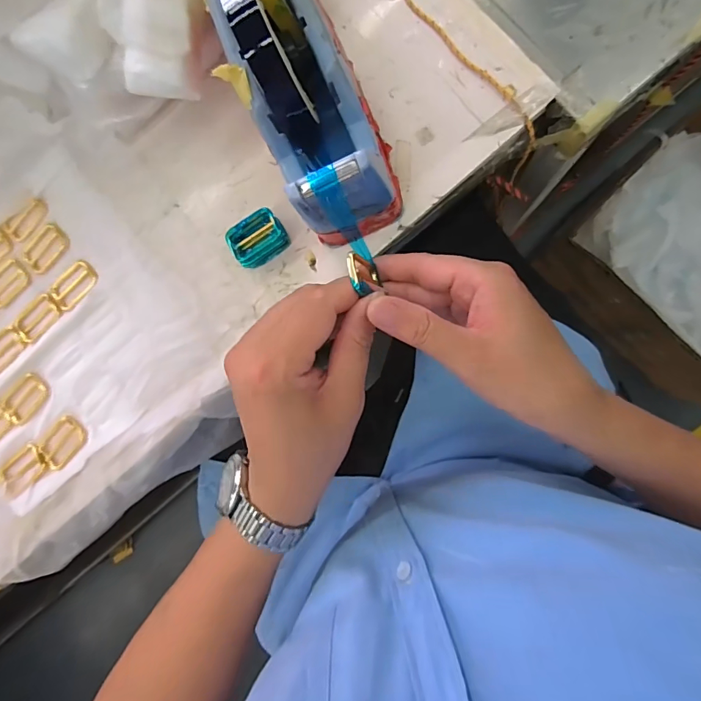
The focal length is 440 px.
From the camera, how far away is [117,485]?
40.9 centimetres

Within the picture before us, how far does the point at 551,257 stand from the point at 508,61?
584 millimetres

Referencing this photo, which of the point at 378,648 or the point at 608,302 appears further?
the point at 608,302

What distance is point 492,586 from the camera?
0.252 meters

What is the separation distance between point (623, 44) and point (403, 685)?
430 mm

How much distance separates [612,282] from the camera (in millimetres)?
671

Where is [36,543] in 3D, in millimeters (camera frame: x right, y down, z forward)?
(-277, 167, 424)

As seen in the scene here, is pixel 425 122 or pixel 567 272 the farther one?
pixel 567 272

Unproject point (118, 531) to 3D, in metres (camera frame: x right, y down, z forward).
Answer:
(-0.591, 0.455, 1.210)

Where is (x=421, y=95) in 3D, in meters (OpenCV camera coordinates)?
(0.058, -0.207, 0.329)

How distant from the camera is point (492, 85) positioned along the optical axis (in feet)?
1.022

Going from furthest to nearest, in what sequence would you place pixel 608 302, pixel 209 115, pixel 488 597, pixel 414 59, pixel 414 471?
1. pixel 608 302
2. pixel 414 471
3. pixel 209 115
4. pixel 414 59
5. pixel 488 597

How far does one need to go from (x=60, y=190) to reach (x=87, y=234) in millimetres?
45

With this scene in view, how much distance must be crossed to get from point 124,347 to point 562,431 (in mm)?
346

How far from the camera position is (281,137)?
0.968 ft

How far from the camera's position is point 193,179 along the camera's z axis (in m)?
0.380

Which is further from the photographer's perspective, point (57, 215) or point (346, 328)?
point (57, 215)

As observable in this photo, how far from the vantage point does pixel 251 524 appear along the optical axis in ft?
0.959

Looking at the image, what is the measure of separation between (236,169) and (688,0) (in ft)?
1.203

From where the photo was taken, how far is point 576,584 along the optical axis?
230 mm

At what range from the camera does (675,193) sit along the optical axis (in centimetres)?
61.1

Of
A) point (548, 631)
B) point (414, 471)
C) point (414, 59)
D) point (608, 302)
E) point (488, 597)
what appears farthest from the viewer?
point (608, 302)

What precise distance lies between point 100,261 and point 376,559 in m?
0.337
